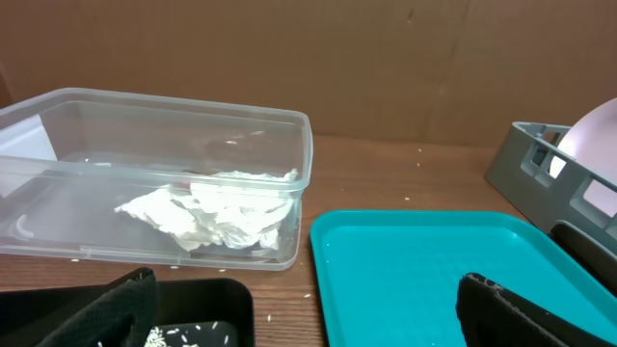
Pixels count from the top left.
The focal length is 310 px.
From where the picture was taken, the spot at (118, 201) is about 26.8 cm away.
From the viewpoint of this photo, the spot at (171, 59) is 53.6 cm away.
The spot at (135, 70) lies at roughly 54.1 cm from the camera.
